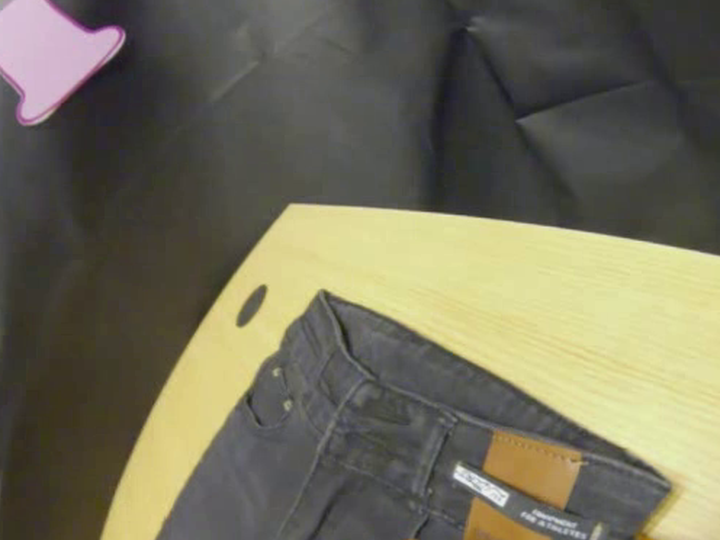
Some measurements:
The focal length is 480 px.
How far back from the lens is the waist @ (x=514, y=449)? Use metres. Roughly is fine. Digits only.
0.16
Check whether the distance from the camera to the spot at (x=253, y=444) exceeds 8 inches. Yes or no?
Yes
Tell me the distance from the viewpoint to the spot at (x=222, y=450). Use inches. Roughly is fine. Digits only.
15
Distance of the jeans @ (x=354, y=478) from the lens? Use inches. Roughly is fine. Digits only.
9
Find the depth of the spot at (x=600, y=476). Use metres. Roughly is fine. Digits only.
0.13
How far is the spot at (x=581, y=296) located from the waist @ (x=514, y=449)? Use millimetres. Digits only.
93
